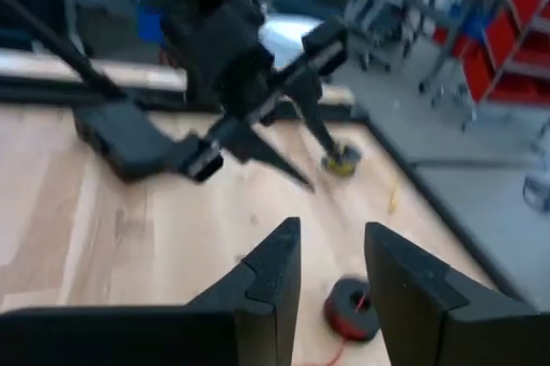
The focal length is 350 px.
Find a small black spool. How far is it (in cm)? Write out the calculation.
Location: (349, 308)
Edges: (341, 280), (357, 341)
Span in pixels = sqrt((357 - 341)^2 + (341 - 280)^2) = 63 px
Actual span ≈ 6.5 cm
Distance = focal length * actual span / span in pixels = 350 * 6.5 / 63 = 36.1 cm
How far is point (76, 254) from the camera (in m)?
0.375
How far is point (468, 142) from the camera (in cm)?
278.4
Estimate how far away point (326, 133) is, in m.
0.287
